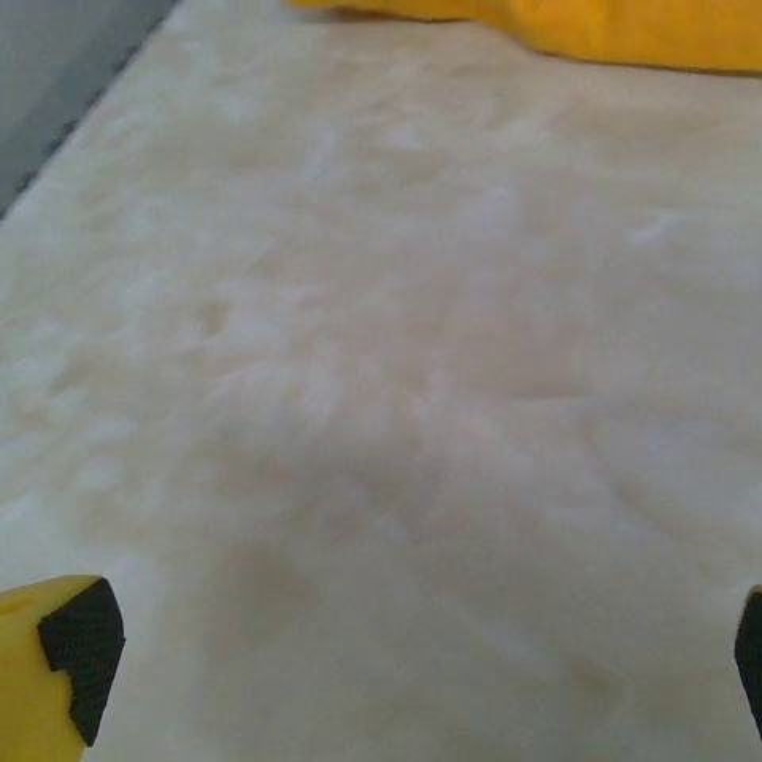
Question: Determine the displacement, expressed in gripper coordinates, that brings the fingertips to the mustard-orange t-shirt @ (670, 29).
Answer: 7.6 cm right, 8.7 cm up, 15.3 cm forward

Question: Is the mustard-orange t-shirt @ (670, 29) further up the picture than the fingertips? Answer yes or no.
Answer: yes

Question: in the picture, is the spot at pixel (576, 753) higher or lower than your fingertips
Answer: lower

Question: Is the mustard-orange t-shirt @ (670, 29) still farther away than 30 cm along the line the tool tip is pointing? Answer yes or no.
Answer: no

